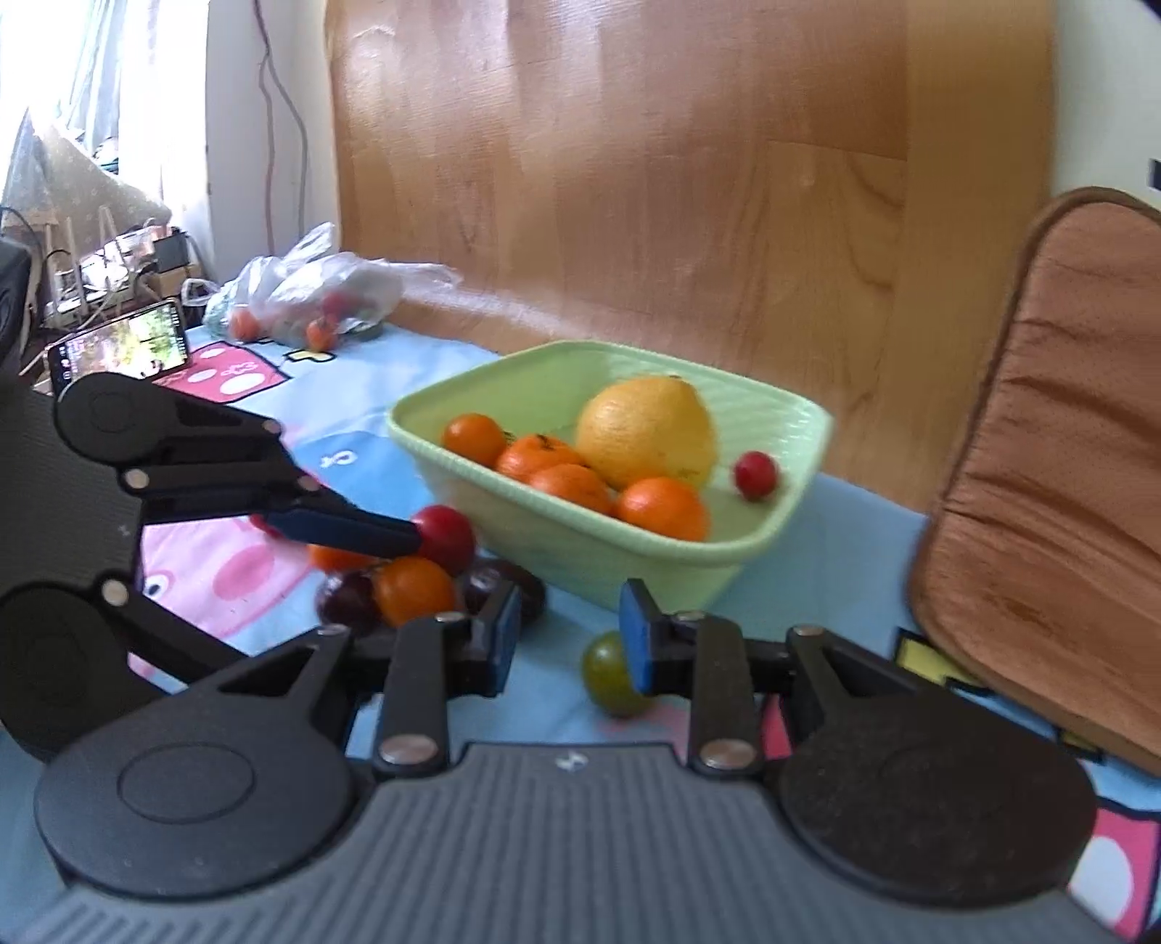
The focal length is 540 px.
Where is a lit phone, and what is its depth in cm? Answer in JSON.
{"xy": [124, 349], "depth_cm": 38.1}
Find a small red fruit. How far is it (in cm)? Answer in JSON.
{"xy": [755, 475], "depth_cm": 25.5}
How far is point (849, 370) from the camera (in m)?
0.314
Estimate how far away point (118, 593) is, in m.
0.096
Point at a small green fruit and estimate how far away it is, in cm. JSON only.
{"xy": [610, 672], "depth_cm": 15.1}
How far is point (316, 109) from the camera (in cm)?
57.0
